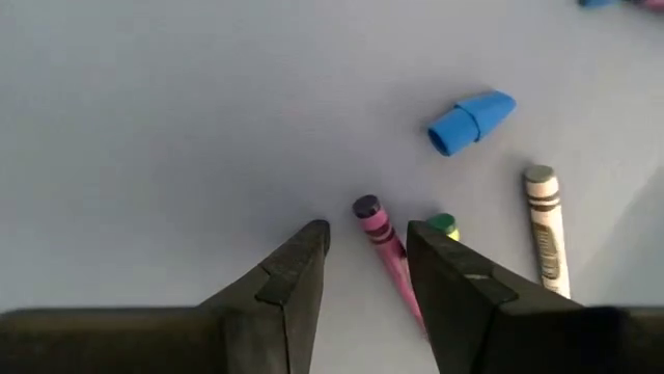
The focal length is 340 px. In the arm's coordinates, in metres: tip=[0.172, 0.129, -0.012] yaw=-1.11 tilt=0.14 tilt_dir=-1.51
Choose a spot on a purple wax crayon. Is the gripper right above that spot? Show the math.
Purple wax crayon: at (389, 256)
Where the gripper would land: (363, 243)
Error right in the picture: about 0.007 m
Error up in the picture: about -0.002 m
Picture right, in the arm's axes = (cos(yaw), sin(yaw)) = (cos(-1.11), sin(-1.11)) = (0.445, -0.896)
Picture up, in the arm's axes = (-sin(yaw), cos(yaw)) = (0.896, 0.445)
Move = error right * picture right + error up * picture up = 0.007 * (0.445, -0.896) + (-0.002) * (0.896, 0.445) = (0.001, -0.007) m
Target = tip + move = (0.172, 0.129) + (0.001, -0.007) = (0.173, 0.122) m
Distance to move = sqrt(0.001^2 + (-0.007)^2) = 0.007 m
Lined up (within 0.02 m)? 0.007 < 0.02, so yes
